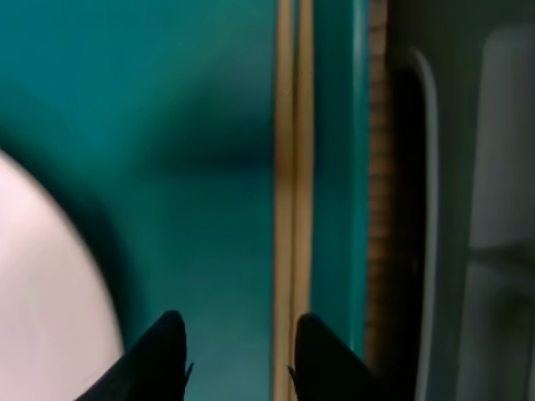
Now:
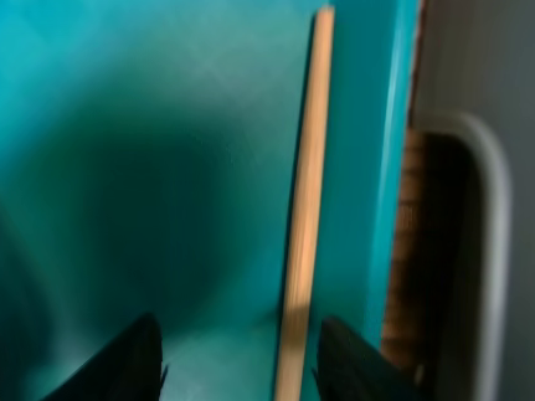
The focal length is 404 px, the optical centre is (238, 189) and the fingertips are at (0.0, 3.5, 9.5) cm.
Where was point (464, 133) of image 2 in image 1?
[413, 61]
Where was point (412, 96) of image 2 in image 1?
[386, 44]
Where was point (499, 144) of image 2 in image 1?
[428, 61]
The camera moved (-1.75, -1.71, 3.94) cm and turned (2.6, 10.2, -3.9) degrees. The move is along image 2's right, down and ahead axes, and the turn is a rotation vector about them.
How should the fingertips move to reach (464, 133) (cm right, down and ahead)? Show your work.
Same point in image 1: (413, 61)
Lens distortion: small
Corrected for the turn = (413, 61) rotated by (-2.6, -10.2, 3.9) degrees = (338, 97)
Disparity in x = 338 − 464 = -126 px
Pixels from centre = 338 − 238 = 100 px
Depth = (focal length × move right − pixels from centre × move ahead) ÷ disparity = (404 × (-1.75) − 100 × 3.94) ÷ (-126) = (-707 − 394) ÷ (-126) = -1101 ÷ (-126) = 8.7 cm
Right of the camera = (x − centre x) × depth ÷ focal length = (464 − 238) × 8.7 ÷ 404 = 4.9 cm
Down from the camera = (y − centre y) × depth ÷ focal length = (133 − 189) × 8.7 ÷ 404 = -1.2 cm
From the fingertips = (right, down, depth) − fingertips = (4.9, -1.2, 8.7) − (0.0, 3.5, 9.5) = (4.9, -4.7, -0.8) cm
Is that point where the fingertips would close? no
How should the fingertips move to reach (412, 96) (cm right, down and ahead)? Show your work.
Same point in image 1: (386, 44)
Lens distortion: small
Corrected for the turn = (386, 44) rotated by (-2.6, -10.2, 3.9) degrees = (315, 78)
Disparity in x = 315 − 412 = -97 px
Pixels from centre = 315 − 238 = 77 px
Depth = (focal length × move right − pixels from centre × move ahead) ÷ disparity = (404 × (-1.75) − 77 × 3.94) ÷ (-97) = (-707 − 303.38) ÷ (-97) = -1010.38 ÷ (-97) = 10.4 cm
Right of the camera = (x − centre x) × depth ÷ focal length = (412 − 238) × 10.4 ÷ 404 = 4.5 cm
Down from the camera = (y − centre y) × depth ÷ focal length = (96 − 189) × 10.4 ÷ 404 = -2.4 cm
From the fingertips = (right, down, depth) − fingertips = (4.5, -2.4, 10.4) − (0.0, 3.5, 9.5) = (4.5, -5.9, 0.9) cm
Is that point where the fingertips would close? no
